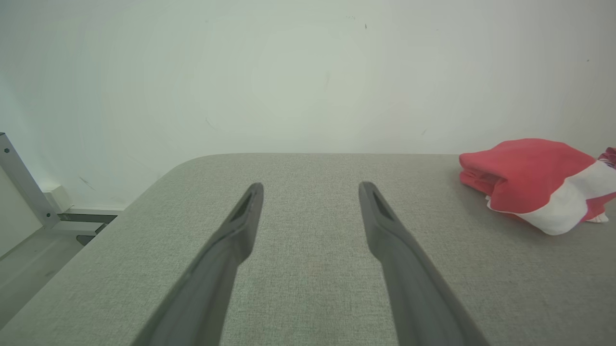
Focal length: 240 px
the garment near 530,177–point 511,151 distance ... 6 cm
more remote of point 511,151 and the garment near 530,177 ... point 511,151
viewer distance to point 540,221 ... 23 cm
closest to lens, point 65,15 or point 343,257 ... point 343,257
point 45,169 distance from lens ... 72 cm
